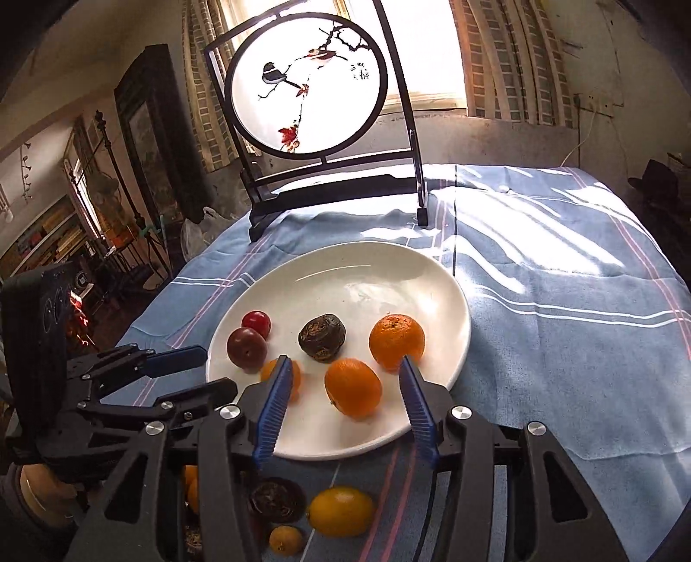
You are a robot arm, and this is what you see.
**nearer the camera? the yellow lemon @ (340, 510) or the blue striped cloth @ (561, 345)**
Closer: the yellow lemon

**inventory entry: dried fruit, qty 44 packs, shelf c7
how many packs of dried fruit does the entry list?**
it lists 44 packs.

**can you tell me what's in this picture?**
a black gripper with blue pads reaches over a white plate of fruit on a blue striped tablecloth, with a round painted screen standing behind it near a bright window.

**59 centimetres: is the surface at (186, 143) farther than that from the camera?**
Yes

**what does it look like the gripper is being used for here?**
it looks like it's moving fruit onto or off the plate.

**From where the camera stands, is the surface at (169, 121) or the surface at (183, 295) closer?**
The surface at (183, 295) is the nearer one.

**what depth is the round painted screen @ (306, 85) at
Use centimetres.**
About 36 centimetres from the camera.

